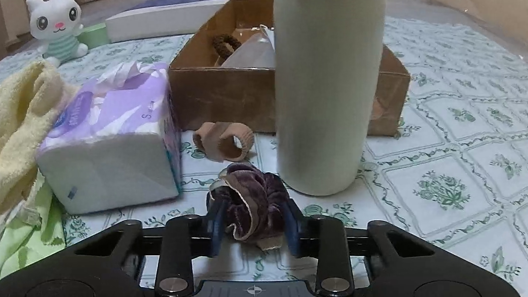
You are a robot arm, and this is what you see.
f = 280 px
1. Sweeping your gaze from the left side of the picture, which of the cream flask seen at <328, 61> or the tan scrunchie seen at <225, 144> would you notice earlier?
The tan scrunchie
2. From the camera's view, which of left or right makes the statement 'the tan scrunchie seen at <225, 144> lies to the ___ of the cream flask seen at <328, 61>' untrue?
Right
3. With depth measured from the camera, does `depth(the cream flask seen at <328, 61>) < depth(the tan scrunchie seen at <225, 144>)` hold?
Yes
